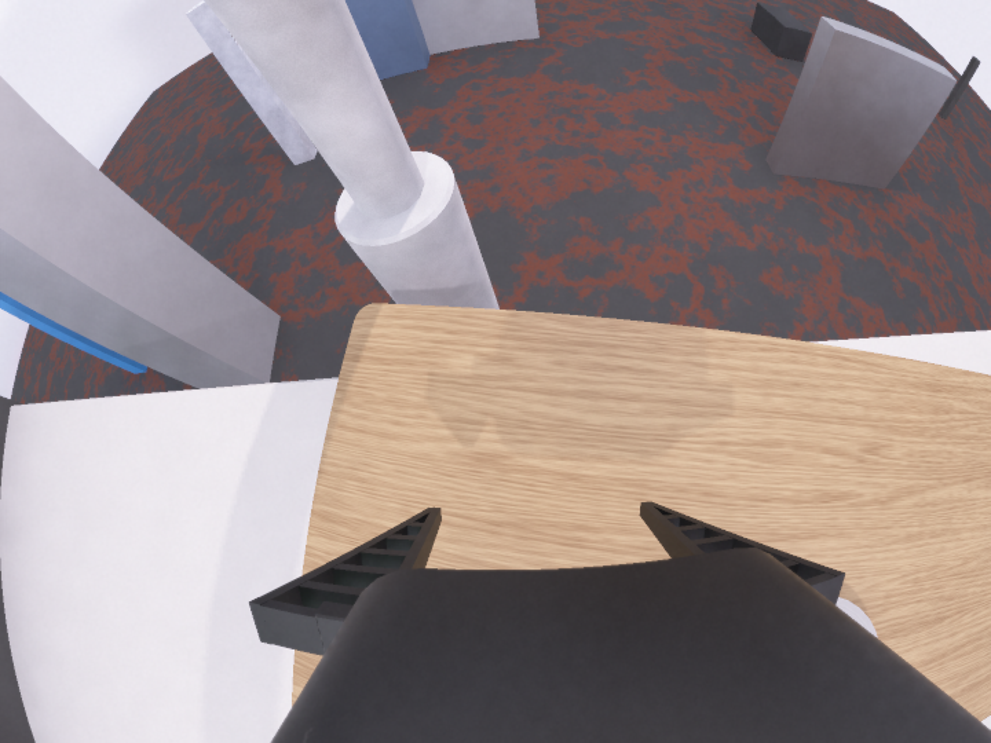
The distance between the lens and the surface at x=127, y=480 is 250 mm.
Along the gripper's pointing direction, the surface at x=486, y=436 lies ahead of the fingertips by 64 mm.
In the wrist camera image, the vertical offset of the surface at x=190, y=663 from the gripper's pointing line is 168 mm down.
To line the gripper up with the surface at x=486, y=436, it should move 25 mm to the left and 18 mm up.
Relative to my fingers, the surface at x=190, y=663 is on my left.
